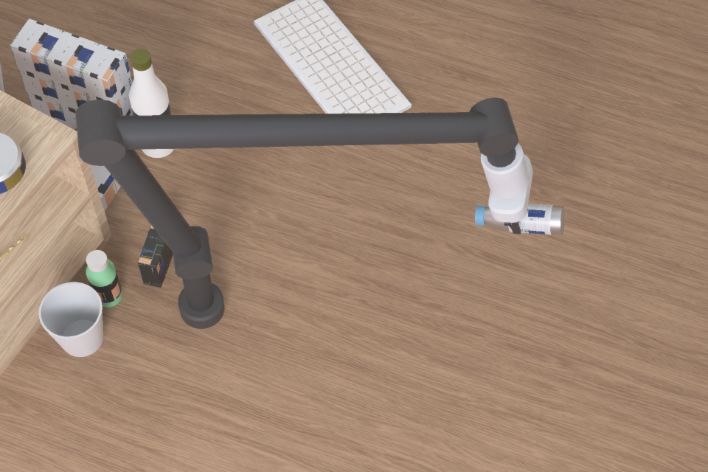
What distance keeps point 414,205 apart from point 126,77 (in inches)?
19.76

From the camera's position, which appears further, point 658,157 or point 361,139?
point 658,157

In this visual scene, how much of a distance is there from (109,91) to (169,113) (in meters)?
0.12

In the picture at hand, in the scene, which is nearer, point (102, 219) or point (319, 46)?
point (102, 219)

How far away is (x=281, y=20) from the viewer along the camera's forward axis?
202.1cm

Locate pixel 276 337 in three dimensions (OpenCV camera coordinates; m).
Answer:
(-0.119, 0.155, 1.737)

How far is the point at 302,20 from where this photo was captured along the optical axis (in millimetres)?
2022

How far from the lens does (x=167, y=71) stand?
1978 millimetres

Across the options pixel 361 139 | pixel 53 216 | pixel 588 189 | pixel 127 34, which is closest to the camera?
pixel 361 139

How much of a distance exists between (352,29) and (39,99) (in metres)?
0.56

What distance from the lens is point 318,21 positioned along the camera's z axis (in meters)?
2.03

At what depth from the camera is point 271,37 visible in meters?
2.00

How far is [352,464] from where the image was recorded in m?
1.64

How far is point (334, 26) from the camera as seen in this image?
6.619 ft

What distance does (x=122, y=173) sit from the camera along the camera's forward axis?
4.456ft

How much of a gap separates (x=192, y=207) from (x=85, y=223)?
6.81 inches

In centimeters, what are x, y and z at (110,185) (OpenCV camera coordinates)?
(-38.9, -8.1, 181.5)

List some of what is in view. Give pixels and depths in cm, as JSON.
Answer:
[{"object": "box", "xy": [68, 71], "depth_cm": 172.3}, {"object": "keyboard", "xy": [330, 60], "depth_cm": 198.1}]
